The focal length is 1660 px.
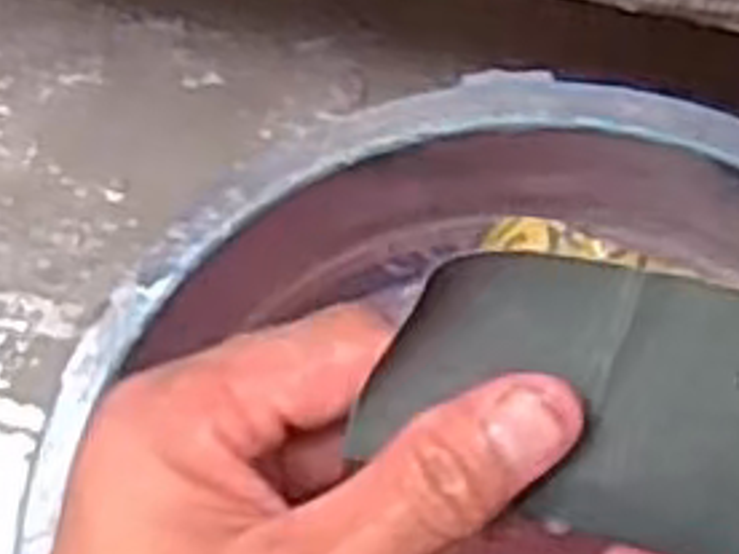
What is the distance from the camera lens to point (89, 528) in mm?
334

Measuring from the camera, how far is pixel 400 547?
33.1cm

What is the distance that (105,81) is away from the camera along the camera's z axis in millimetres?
704

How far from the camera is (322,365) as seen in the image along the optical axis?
34.9 cm

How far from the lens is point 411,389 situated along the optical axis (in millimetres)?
349

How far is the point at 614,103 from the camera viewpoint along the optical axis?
45.6 cm

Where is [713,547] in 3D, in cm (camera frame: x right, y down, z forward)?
(7.2, 5.6, 35.3)

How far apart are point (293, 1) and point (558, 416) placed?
40.6cm

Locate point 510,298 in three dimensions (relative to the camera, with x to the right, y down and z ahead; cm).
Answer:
(2.9, 0.4, 34.4)

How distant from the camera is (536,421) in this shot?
1.092 feet

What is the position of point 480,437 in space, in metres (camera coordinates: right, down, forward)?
(0.022, 0.032, 0.336)

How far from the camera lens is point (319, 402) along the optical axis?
1.140ft

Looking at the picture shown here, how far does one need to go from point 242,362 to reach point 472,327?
0.159ft

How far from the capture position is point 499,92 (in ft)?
1.521

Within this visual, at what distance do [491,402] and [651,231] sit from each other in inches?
7.56
